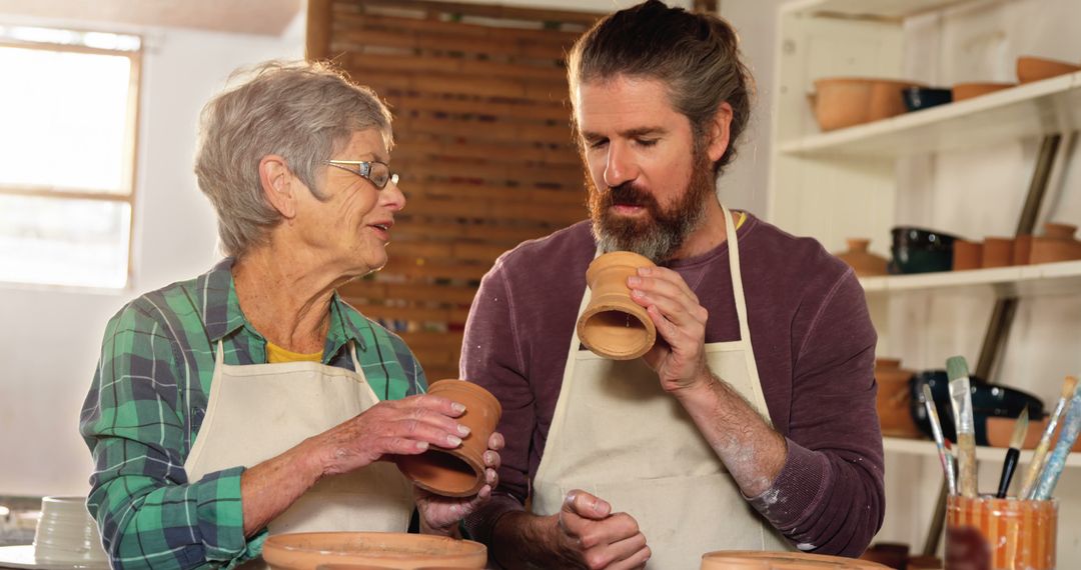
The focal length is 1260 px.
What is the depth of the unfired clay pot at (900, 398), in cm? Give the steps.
Opposite edges: (892, 358), (899, 437)
True size across the view ≈ 20.6 cm
Size in pixels = sqrt((899 - 892)^2 + (437 - 358)^2) = 79 px
Depth = focal length * true size / size in pixels = 1260 * 20.6 / 79 = 328.6 cm
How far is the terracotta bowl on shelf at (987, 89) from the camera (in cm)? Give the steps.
Opposite edges: (952, 98), (1015, 84)
True size across the view ≈ 15.4 cm
Size in pixels = sqrt((1015 - 952)^2 + (98 - 84)^2) = 65 px
Depth = focal length * true size / size in pixels = 1260 * 15.4 / 65 = 298.5 cm
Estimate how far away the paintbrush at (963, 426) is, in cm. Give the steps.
Opposite edges: (956, 355), (970, 497)
True size across the view ≈ 16.0 cm
Size in pixels = sqrt((970 - 956)^2 + (497 - 355)^2) = 143 px
Depth = focal length * true size / size in pixels = 1260 * 16.0 / 143 = 141.0 cm
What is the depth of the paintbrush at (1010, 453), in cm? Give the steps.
Opposite edges: (1026, 407), (1000, 498)
True size across the view ≈ 11.0 cm
Size in pixels = sqrt((1026 - 1000)^2 + (498 - 407)^2) = 95 px
Depth = focal length * true size / size in pixels = 1260 * 11.0 / 95 = 145.9 cm
